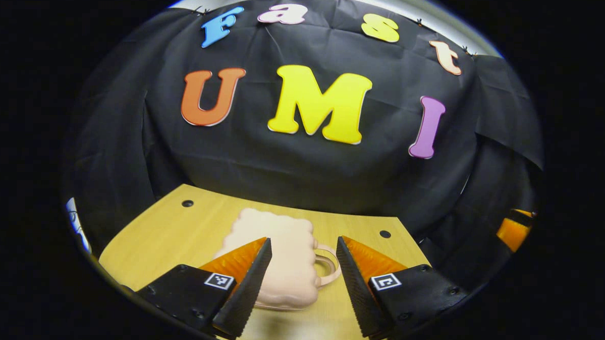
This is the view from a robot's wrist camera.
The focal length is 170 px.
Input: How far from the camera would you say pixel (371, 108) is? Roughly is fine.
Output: The camera is 47 centimeters from pixel (371, 108).
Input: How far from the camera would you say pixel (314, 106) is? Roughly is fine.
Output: The camera is 49 centimeters from pixel (314, 106).
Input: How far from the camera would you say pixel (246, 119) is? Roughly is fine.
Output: The camera is 52 centimeters from pixel (246, 119).
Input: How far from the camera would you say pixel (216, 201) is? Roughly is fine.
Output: The camera is 57 centimeters from pixel (216, 201).
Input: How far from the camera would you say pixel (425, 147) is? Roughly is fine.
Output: The camera is 50 centimeters from pixel (425, 147).
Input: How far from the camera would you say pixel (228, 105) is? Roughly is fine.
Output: The camera is 51 centimeters from pixel (228, 105).
